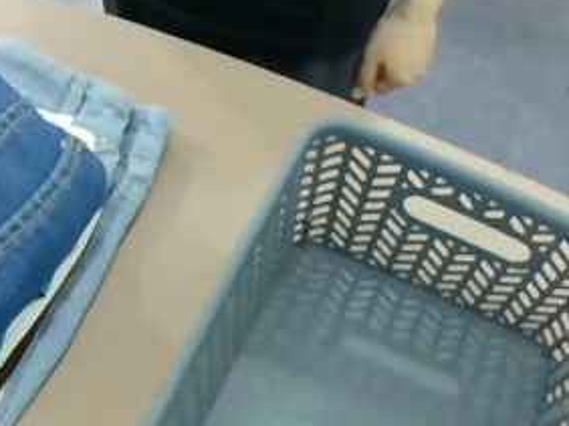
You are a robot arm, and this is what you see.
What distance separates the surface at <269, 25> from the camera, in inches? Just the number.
29.2
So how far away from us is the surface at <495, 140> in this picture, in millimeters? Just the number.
1770
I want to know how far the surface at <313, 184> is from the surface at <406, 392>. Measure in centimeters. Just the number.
14.7
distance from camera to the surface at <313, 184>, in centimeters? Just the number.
45.2
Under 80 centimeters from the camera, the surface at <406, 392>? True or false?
True.
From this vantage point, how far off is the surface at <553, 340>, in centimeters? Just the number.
47.8
